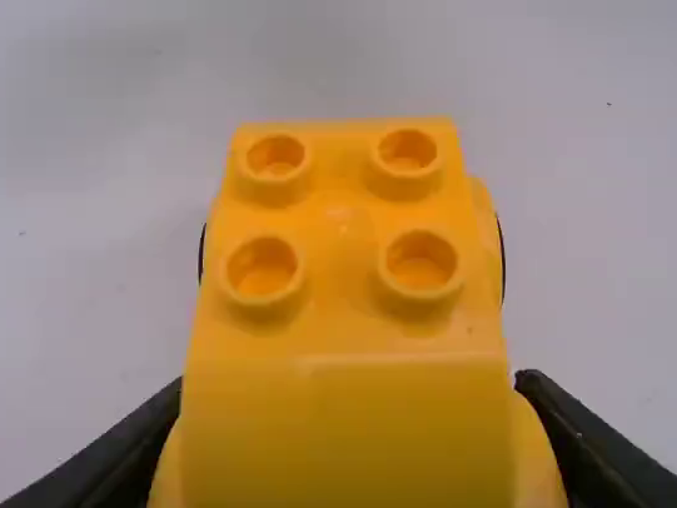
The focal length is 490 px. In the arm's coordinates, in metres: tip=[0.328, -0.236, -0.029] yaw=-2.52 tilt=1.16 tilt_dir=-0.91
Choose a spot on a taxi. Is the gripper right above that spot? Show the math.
Taxi: at (341, 318)
Going straight down, the gripper lands at: (359, 399)
Error right in the image: about 0.001 m
Error up in the image: about -0.009 m (measured parallel to the ground, though from here the point appears above the landing spot)
Image right, in the arm's axes = (cos(yaw), sin(yaw)) = (cos(-2.52), sin(-2.52)) = (-0.813, -0.582)
Image up, in the arm's axes = (-sin(yaw), cos(yaw)) = (0.582, -0.813)
Move = error right * image right + error up * image up = 0.001 * (-0.813, -0.582) + (-0.009) * (0.582, -0.813) = (-0.006, 0.007) m
New position = tip + move = (0.328, -0.236) + (-0.006, 0.007) = (0.322, -0.229) m
Distance to move = sqrt((-0.006)^2 + 0.007^2) = 0.009 m
Lined up (within 0.02 m)? 0.009 < 0.02, so yes
